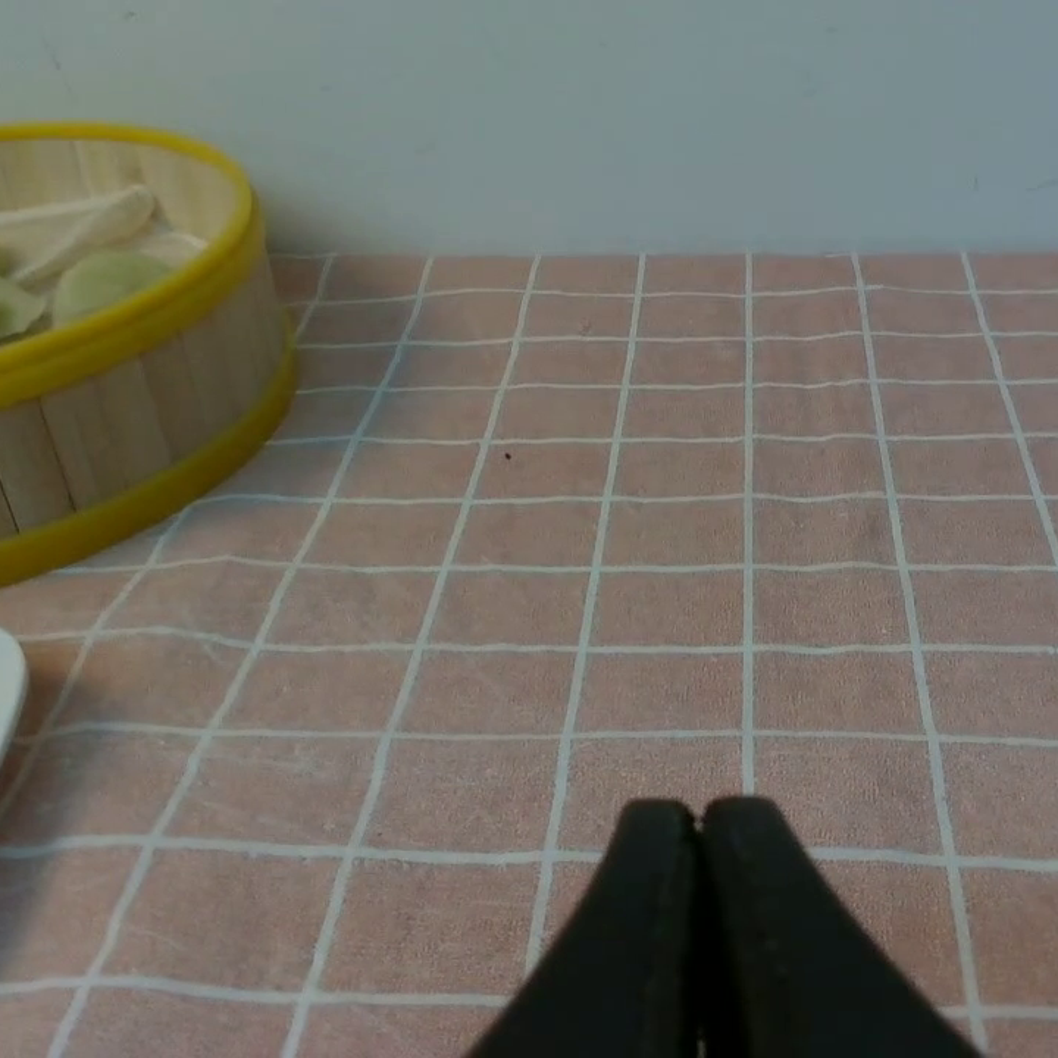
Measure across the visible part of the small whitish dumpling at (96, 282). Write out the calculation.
Real size ≈ 4.1 cm
Edges: (52, 303), (150, 257)
Apparent size = sqrt((150 - 52)^2 + (303 - 257)^2) = 108 px
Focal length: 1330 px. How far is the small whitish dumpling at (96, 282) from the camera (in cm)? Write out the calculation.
Depth = focal length * real size / apparent size = 1330 * 4.1 / 108 = 50.5 cm
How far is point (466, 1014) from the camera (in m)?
0.286
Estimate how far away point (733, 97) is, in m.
0.569
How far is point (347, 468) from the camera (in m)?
0.471
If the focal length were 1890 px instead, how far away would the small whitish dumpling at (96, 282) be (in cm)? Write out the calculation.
Depth = focal length * real size / apparent size = 1890 * 4.1 / 108 = 71.7 cm
